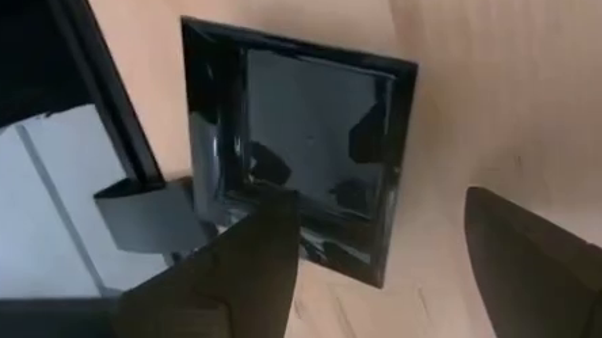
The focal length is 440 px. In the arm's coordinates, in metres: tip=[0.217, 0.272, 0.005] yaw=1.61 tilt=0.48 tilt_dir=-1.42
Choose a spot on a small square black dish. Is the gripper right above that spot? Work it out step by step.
Small square black dish: at (274, 151)
Spot straight below the gripper: (387, 207)
Offset right in the image ≈ -0.028 m
Offset up in the image ≈ 0.012 m
Image right, in the arm's axes = (cos(yaw), sin(yaw)) = (cos(1.61), sin(1.61)) = (-0.039, 0.999)
Image up, in the arm's axes = (-sin(yaw), cos(yaw)) = (-0.999, -0.039)
Move = offset right × image right + offset up × image up = -0.028 × (-0.039, 0.999) + 0.012 × (-0.999, -0.039) = (-0.011, -0.028) m
New position = tip + move = (0.217, 0.272) + (-0.011, -0.028) = (0.206, 0.244) m
Distance to move = √((-0.011)² + (-0.028)²) = 0.030 m
Lined up (within 0.02 m)? 0.030 ≥ 0.02, so no
